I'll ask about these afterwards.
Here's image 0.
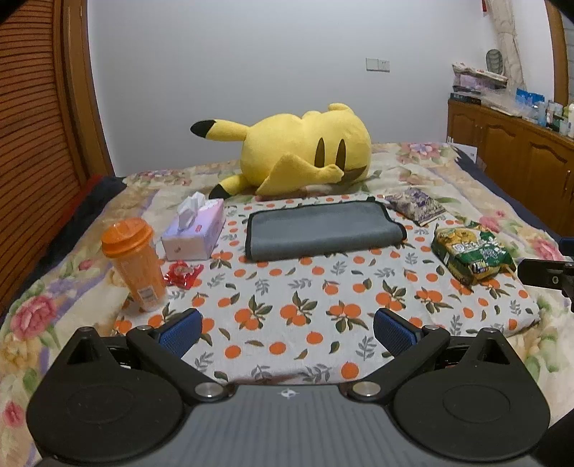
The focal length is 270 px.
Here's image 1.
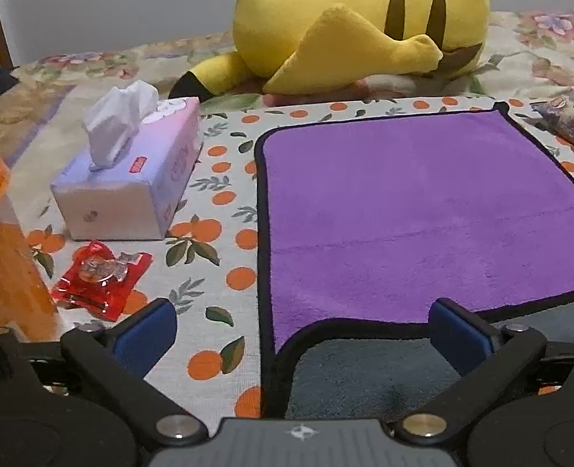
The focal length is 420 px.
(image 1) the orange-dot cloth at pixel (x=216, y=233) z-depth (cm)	33
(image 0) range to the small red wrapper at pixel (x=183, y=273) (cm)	44
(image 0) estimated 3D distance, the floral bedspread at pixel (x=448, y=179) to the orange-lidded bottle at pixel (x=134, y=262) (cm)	95
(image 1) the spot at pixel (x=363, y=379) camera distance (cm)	19
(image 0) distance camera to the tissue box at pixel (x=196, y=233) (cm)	47
